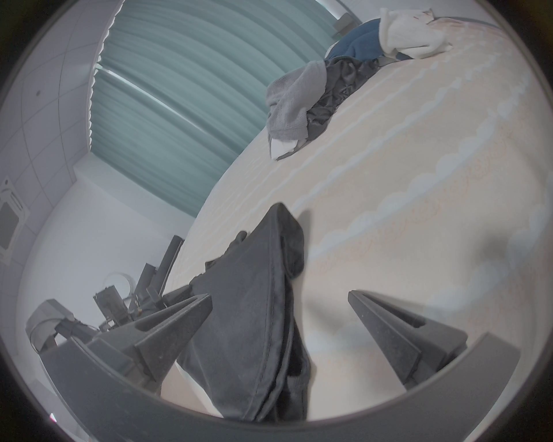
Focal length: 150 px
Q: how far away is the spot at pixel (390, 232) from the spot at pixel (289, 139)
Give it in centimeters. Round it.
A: Approx. 26 cm.
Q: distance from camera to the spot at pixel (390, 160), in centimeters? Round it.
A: Approx. 11 cm.
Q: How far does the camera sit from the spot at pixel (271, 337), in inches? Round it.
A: Approx. 4 in.
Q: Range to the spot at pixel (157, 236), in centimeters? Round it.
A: Approx. 217 cm.
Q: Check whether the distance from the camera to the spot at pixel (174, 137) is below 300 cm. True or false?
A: True.
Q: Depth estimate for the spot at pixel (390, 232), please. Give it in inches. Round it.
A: Approx. 4 in.
